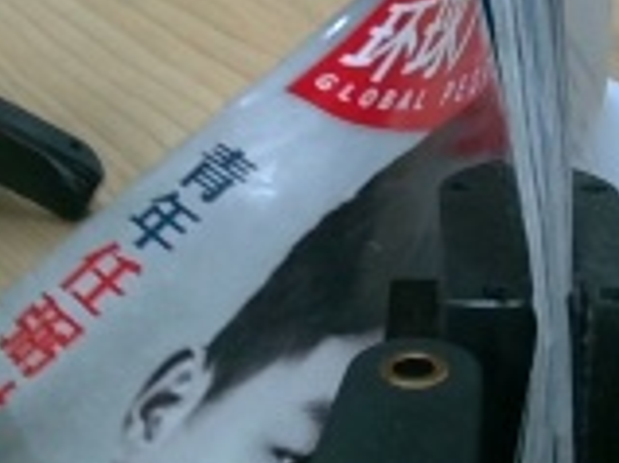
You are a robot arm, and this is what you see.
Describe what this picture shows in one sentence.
A glossy magazine with a black-and-white portrait and Chinese characters on its cover lies on a light wooden surface, with black gripper parts and a stack of page edges on the right.

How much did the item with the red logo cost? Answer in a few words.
Can't tell from the photo.

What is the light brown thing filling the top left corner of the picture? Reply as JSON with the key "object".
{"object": "wooden tabletop"}

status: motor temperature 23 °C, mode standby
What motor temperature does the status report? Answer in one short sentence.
The motor temperature is 23 °C.

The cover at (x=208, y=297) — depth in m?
0.219 m

